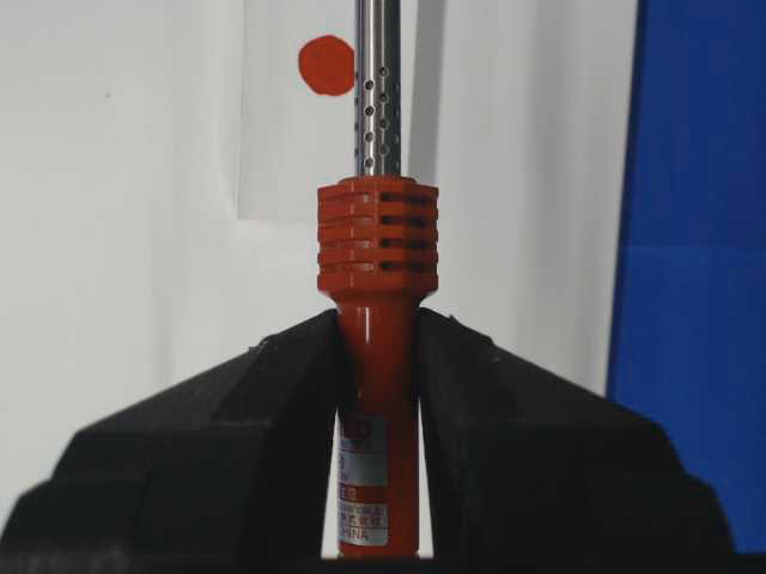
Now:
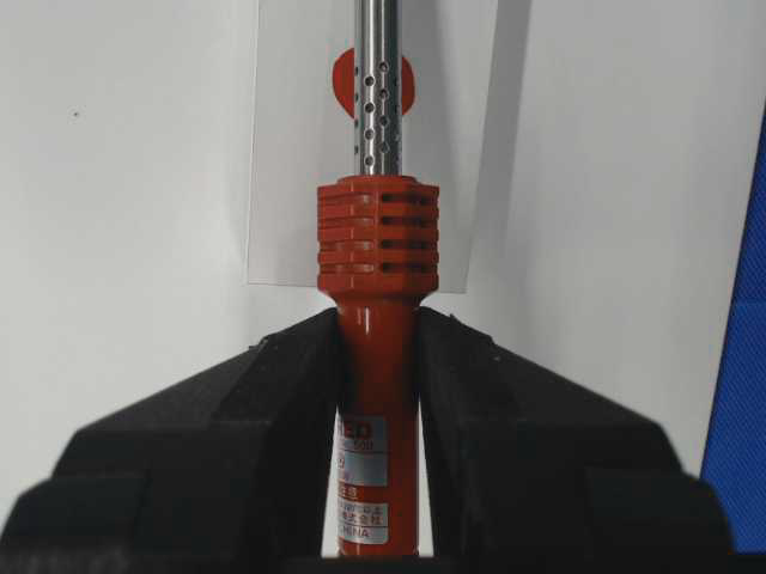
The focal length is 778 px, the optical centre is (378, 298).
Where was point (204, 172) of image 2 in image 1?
[203, 139]
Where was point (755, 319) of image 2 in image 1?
[642, 258]
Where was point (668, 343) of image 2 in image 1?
[571, 274]
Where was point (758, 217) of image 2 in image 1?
[638, 176]
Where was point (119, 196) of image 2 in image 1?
[138, 158]
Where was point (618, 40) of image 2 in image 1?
[516, 37]
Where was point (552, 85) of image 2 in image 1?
[467, 72]
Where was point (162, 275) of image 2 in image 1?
[171, 219]
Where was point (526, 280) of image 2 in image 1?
[454, 223]
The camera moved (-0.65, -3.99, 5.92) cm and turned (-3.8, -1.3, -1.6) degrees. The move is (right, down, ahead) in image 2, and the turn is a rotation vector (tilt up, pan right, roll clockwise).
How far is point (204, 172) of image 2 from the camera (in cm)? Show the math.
Same point in image 1: (203, 139)
Lens distortion: small
With the camera's turn undone = (203, 139) rotated by (3.8, 1.3, 1.6) degrees = (224, 81)
Shift in y = 81 - 172 = -91 px
Pixels from centre = 81 - 298 = -217 px
Depth = (focal length × move down - pixels from centre × move ahead) / shift = (778 × (-3.99) - (-217) × 5.92) / (-91) = (-3104.22 - (-1284.64)) / (-91) = -1819.58 / (-91) = 20.0 cm
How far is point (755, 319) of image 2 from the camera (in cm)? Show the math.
Same point in image 1: (642, 258)
Lens distortion: small
With the camera's turn undone = (642, 258) rotated by (3.8, 1.3, 1.6) degrees = (665, 213)
Shift in y = 213 - 319 = -106 px
Pixels from centre = 213 - 298 = -85 px
Depth = (focal length × move down - pixels from centre × move ahead) / shift = (778 × (-3.99) - (-85) × 5.92) / (-106) = (-3104.22 - (-503.2)) / (-106) = -2601.02 / (-106) = 24.5 cm
